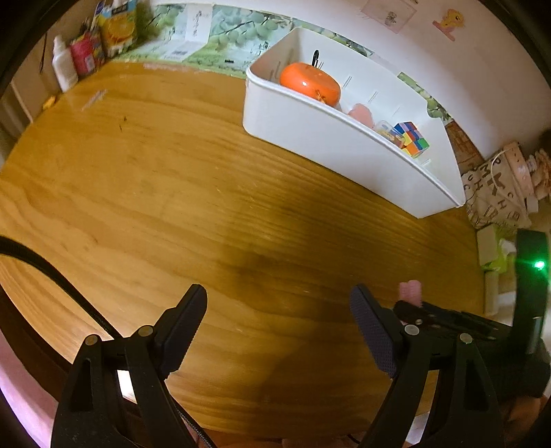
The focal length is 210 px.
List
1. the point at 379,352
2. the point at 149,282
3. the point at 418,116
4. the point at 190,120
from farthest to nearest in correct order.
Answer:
the point at 418,116, the point at 190,120, the point at 149,282, the point at 379,352

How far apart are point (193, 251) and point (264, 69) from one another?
0.713 feet

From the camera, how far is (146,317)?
148 millimetres

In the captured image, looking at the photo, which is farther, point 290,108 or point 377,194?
point 377,194

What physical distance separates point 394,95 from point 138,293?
48.6 cm

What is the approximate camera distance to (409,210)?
25.5 centimetres

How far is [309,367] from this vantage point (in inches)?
6.77

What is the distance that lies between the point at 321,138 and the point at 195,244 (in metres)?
0.160

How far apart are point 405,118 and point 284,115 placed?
0.314 meters

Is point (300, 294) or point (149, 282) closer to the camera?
point (149, 282)

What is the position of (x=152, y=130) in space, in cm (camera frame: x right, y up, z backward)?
(-14.8, 11.9, -19.9)

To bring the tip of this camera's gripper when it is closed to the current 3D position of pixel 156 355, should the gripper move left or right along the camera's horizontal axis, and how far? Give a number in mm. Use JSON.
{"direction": "left", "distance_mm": 45}

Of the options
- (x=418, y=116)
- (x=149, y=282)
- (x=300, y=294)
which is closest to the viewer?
(x=149, y=282)

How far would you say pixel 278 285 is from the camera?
0.189 m

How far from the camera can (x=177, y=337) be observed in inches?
2.92

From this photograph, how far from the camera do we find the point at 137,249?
162 mm

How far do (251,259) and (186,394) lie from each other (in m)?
0.145

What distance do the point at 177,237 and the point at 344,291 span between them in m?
0.172

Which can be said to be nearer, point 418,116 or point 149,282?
point 149,282

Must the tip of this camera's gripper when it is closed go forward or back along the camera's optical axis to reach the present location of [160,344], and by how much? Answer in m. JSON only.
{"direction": "back", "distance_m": 0.067}

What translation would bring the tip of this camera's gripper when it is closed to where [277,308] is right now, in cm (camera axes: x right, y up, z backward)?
(0.1, -3.6, -5.2)

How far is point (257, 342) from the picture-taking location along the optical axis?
0.168 m

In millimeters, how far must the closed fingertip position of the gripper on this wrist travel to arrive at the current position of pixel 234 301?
63

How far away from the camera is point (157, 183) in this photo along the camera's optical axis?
18.5cm

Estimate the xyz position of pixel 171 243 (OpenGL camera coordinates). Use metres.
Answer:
(-0.094, -0.012, -0.173)

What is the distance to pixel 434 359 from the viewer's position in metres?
0.054

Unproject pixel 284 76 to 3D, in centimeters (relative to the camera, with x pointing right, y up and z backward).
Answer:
(0.9, 17.3, -19.2)
